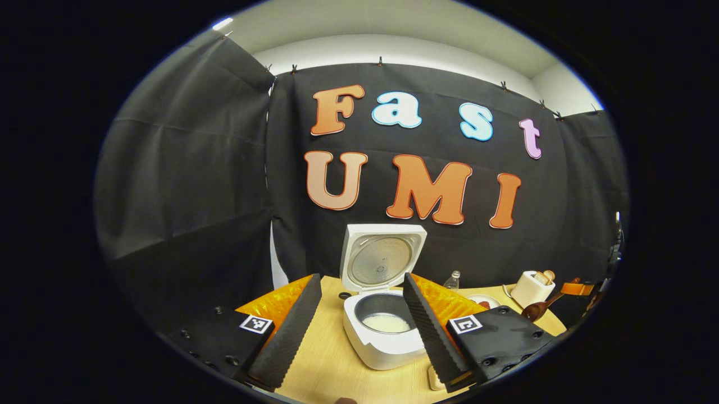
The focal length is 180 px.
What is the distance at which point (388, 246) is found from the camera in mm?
469

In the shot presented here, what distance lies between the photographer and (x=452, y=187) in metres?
0.723

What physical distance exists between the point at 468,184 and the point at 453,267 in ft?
1.525

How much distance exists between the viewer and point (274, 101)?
84.8 cm

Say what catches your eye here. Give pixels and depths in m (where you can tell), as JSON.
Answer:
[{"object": "wooden spoon", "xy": [536, 311]}, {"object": "rice cooker", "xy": [382, 336], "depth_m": 0.295}, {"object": "white toaster", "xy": [531, 288]}]

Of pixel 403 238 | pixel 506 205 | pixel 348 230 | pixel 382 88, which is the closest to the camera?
pixel 348 230

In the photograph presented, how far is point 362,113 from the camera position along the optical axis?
2.550ft

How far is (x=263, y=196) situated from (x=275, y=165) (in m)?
0.213

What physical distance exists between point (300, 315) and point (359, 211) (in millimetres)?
750

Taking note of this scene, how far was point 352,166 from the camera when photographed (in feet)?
2.681

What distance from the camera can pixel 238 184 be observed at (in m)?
0.702

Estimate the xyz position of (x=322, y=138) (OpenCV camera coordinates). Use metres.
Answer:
(-0.190, -0.381, 0.840)

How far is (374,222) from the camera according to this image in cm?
82.9

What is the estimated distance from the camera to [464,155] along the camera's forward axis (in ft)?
2.295

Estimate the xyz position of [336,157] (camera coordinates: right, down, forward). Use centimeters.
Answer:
(-11.1, -25.5, 83.5)

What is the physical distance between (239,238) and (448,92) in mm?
1318

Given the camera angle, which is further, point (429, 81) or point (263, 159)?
point (263, 159)

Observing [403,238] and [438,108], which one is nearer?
[403,238]
